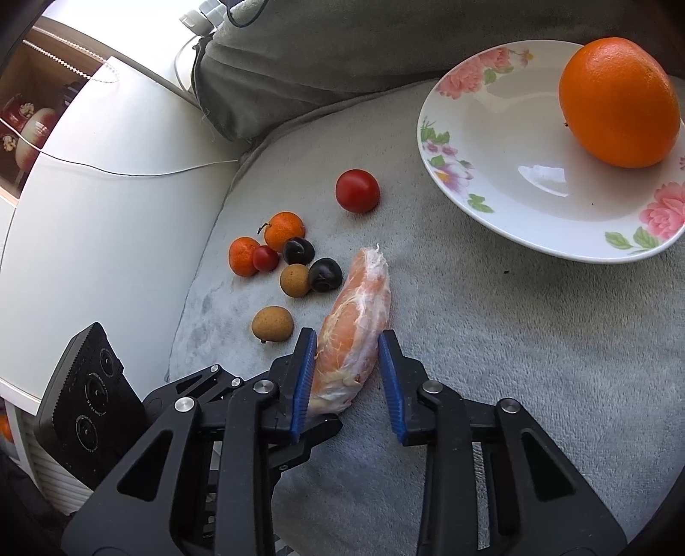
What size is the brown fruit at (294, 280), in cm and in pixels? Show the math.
Real size ≈ 2.4 cm
Edges: (293, 264), (295, 297)
Apparent size = √((295 - 293)² + (297 - 264)²) = 33 px
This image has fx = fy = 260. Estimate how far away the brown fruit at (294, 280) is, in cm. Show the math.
Depth = focal length × real size / apparent size = 260 × 2.4 / 33 = 18.9 cm
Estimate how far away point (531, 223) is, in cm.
8.7
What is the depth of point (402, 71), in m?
0.21
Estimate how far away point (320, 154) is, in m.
0.27
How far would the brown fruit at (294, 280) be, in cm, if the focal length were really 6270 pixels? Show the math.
Depth = focal length × real size / apparent size = 6270 × 2.4 / 33 = 456.0 cm
